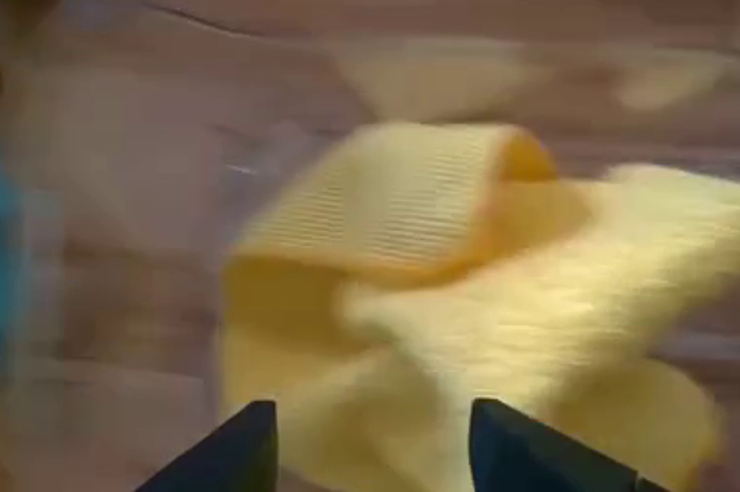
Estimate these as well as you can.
(1) Robot, how far forward along the gripper's axis is the yellow fuzzy towel seen at x=448, y=277 from your fingertips?
Solution: Still 0.094 m.
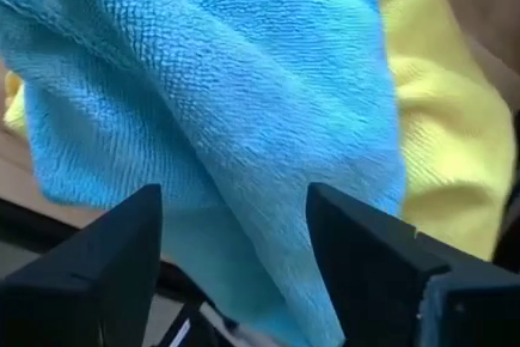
(2) Robot, how far forward along the gripper's axis is the teal towel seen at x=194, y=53 from your fingertips?
Solution: Still 0.024 m.
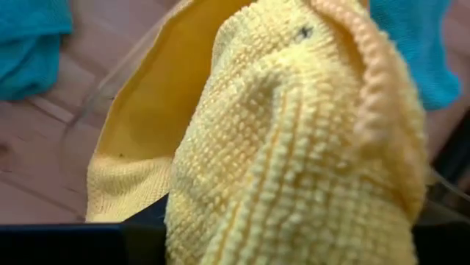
(3) Robot, how far forward along the gripper's axis is the teal towel seen at x=34, y=19 from your fingertips?
Solution: Still 0.120 m.
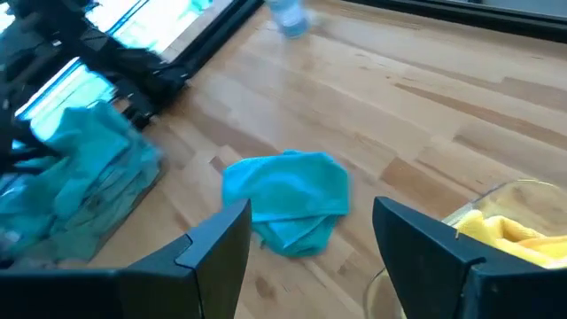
(4) Robot, how far forward along the gripper's axis is the teal towel seen at x=294, y=182 from your fingertips?
Solution: Still 0.251 m.
